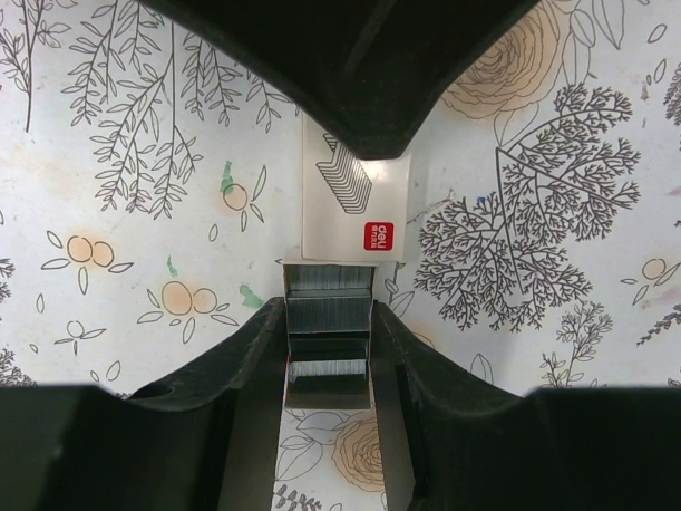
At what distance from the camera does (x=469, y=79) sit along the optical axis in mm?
129

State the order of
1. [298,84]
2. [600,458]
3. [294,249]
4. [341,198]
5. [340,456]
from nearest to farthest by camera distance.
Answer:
1. [600,458]
2. [298,84]
3. [341,198]
4. [294,249]
5. [340,456]

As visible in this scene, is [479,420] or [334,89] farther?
[334,89]

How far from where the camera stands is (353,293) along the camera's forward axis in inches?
5.37

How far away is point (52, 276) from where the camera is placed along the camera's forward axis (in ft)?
0.50

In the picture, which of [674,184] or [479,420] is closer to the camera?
[479,420]

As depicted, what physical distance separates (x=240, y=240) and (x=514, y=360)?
0.10m

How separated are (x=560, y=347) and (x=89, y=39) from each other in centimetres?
18.3

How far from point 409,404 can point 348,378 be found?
0.07m

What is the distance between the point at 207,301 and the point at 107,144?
0.06m

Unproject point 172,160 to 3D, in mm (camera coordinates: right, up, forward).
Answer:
(-54, 30, 138)

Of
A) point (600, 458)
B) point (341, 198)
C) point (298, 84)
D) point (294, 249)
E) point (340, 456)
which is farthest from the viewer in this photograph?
point (340, 456)

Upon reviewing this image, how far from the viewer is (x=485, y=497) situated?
0.159 ft

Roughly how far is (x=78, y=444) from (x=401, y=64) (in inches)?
3.09

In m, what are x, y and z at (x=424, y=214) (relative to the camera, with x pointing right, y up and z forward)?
(0.027, 0.013, 0.141)

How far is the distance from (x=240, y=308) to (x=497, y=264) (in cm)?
8.9

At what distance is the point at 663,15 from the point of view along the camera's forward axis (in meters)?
0.12

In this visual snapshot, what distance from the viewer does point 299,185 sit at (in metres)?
0.14

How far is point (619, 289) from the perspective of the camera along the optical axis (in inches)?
5.81

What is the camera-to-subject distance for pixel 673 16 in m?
0.12

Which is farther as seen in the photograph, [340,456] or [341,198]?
[340,456]

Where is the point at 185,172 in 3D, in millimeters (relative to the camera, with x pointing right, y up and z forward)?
(-50, 27, 139)

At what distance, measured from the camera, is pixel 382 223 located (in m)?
0.13
